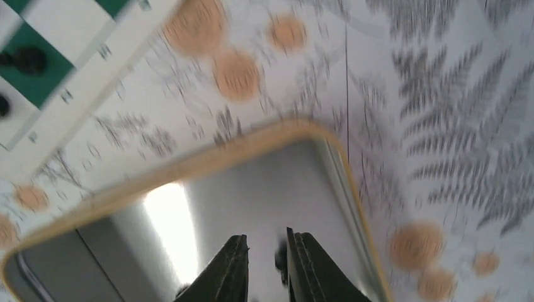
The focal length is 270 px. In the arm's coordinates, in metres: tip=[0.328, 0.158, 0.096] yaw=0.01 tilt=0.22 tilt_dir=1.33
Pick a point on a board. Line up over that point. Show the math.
Board: pixel (87, 33)
Going straight down, the gripper lands at: (268, 175)
Offset right in the picture ≈ -0.104 m
Offset up in the picture ≈ 0.089 m
Picture right, in the arm's axes = (cos(yaw), sin(yaw)) = (cos(0.01), sin(0.01)) = (1.000, 0.010)
Picture up, in the arm's axes = (-sin(yaw), cos(yaw)) = (-0.010, 1.000)
Move = offset right × picture right + offset up × picture up = -0.104 × (1.000, 0.010) + 0.089 × (-0.010, 1.000) = (-0.105, 0.088) m
New position = tip + move = (0.328, 0.158) + (-0.105, 0.088) = (0.223, 0.246) m
Length of the move = √((-0.105)² + 0.088²) = 0.137 m
Lined up before the move (within 0.02 m)? 0.137 ≥ 0.02, so no
